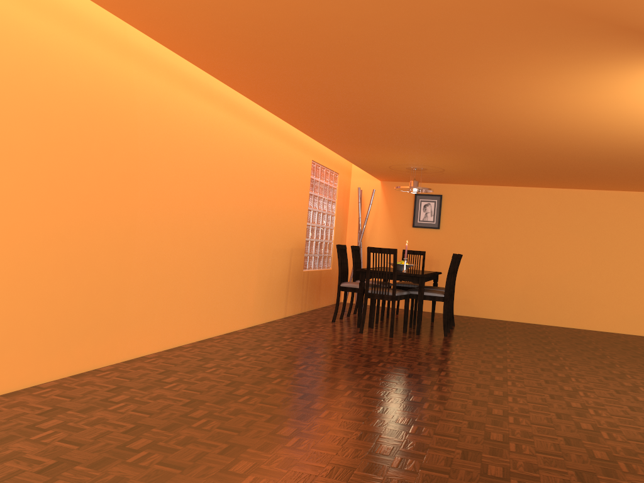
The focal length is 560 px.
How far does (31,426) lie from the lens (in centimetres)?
216

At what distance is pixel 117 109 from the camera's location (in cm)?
311

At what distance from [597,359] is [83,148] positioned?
4280 mm

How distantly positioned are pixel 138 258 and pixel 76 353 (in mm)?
680

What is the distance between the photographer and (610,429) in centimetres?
272

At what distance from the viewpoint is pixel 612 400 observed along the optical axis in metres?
3.33

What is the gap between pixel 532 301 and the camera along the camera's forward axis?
7.02m

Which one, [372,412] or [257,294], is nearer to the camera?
[372,412]

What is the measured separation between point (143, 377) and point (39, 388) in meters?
0.52

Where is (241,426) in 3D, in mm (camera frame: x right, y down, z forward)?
(-340, 780, 2349)

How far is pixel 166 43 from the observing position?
2.73 metres

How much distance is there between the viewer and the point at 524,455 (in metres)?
2.27

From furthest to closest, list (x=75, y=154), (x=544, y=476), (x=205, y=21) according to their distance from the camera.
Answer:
(x=75, y=154) → (x=205, y=21) → (x=544, y=476)

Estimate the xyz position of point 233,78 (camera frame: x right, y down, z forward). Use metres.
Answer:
(-0.52, -0.95, 3.25)

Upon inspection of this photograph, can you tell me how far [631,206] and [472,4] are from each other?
5.65m

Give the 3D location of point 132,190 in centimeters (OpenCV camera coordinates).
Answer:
(-112, -30, 329)

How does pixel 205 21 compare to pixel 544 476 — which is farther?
pixel 205 21

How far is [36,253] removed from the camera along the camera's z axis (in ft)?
8.69

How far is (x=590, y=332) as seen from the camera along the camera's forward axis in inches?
259

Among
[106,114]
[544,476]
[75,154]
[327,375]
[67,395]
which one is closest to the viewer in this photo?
[544,476]

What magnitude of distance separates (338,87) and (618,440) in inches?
91.6

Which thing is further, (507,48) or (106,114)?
(106,114)

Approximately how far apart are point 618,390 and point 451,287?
7.99ft
